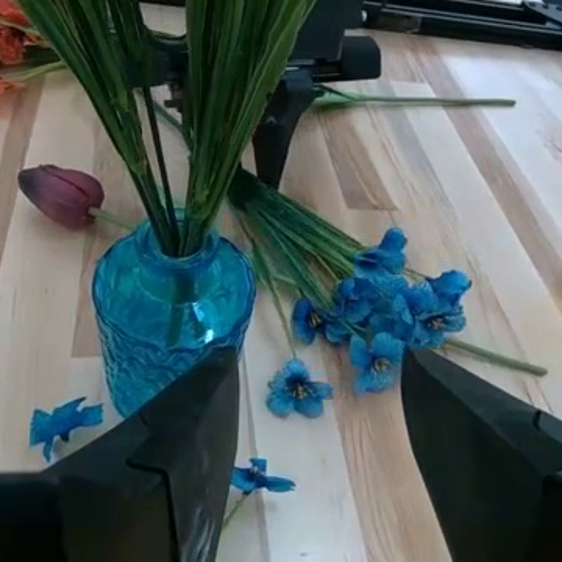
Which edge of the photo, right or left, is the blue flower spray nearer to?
Right
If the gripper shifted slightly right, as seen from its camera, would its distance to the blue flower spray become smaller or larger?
Smaller
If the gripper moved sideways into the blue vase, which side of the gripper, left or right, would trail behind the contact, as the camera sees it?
Right
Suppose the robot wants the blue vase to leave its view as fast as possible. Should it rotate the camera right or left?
Right
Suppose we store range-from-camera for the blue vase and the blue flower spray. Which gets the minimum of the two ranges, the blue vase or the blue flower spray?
The blue vase
